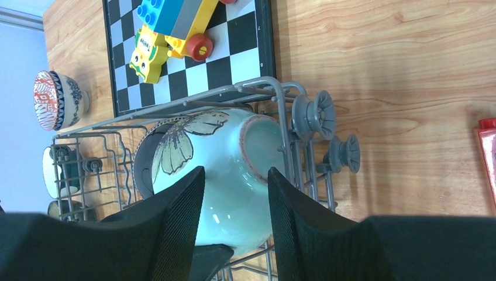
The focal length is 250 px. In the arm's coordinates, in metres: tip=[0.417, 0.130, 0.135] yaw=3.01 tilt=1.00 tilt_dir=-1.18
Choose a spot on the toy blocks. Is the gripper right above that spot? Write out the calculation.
Toy blocks: pixel (169, 24)
Where the gripper would land: (249, 169)
Offset right in the image ≈ -0.110 m
Offset up in the image ≈ 0.124 m
Image right, in the arm's axes = (cos(yaw), sin(yaw)) = (cos(3.01), sin(3.01)) = (-0.991, 0.131)
Image up, in the arm's axes = (-sin(yaw), cos(yaw)) = (-0.131, -0.991)
Move = offset right * image right + offset up * image up = -0.110 * (-0.991, 0.131) + 0.124 * (-0.131, -0.991) = (0.093, -0.137) m
Goal = tip + move = (0.417, 0.130) + (0.093, -0.137) = (0.510, -0.007) m
Length of the move = sqrt(0.093^2 + (-0.137)^2) = 0.166 m
Lined up (within 0.02 m)? 0.166 >= 0.02, so no
